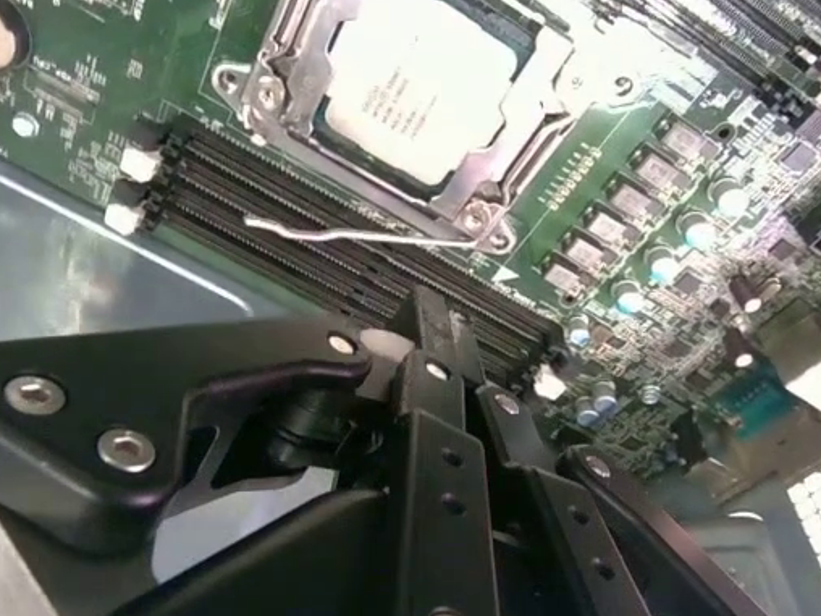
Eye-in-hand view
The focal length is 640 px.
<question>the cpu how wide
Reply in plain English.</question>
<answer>The cpu has a width of 4.9 cm.</answer>
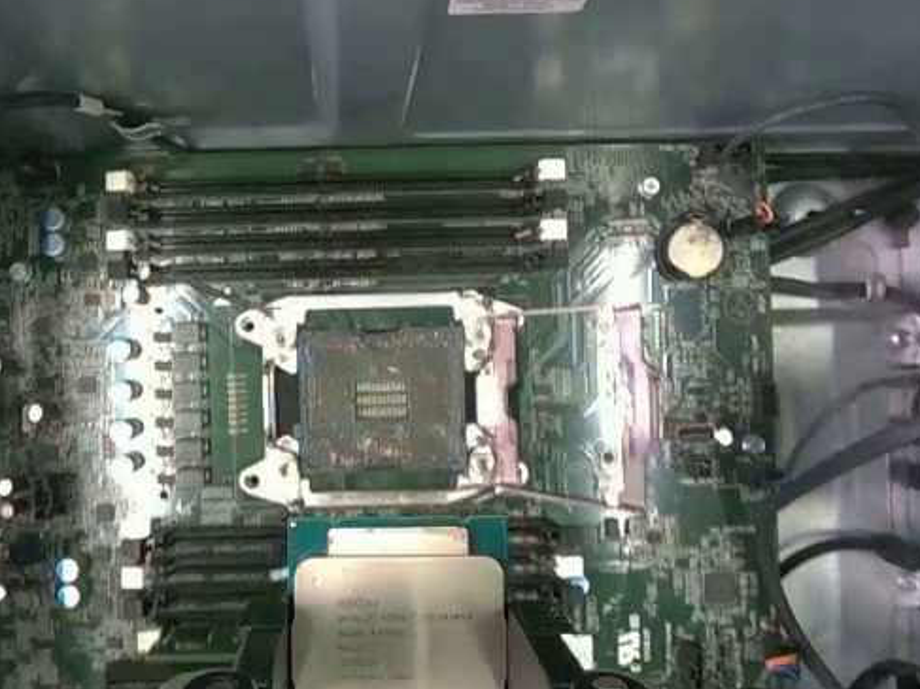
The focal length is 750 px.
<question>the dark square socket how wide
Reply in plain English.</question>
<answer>The dark square socket has a width of 5.8 cm.</answer>
